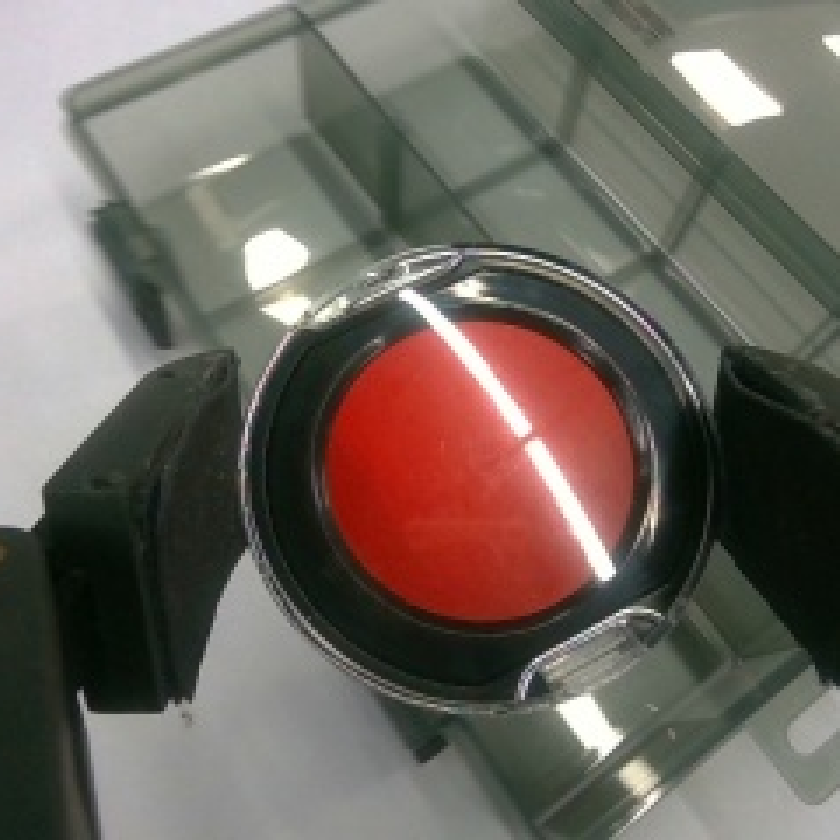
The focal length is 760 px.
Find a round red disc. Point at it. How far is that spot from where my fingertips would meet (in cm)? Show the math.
Where the fingertips would meet: pixel (482, 463), depth ~ 11.2 cm
Round red disc: pixel (477, 446), depth ~ 8.8 cm
Forward = object depth - fingertip depth = 8.8 - 11.2 = -2.4 cm
Right of the fingertips ~ -0.2 cm
Down from the fingertips ~ -0.3 cm
Total distance = sqrt(forward**2 + right**2 + down**2) = sqrt((-2.4)**2 + (-0.2)**2 + (-0.3)**2) = 2.4 cm
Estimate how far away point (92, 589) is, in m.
0.066
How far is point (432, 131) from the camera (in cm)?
23.7
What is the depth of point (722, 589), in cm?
16.6
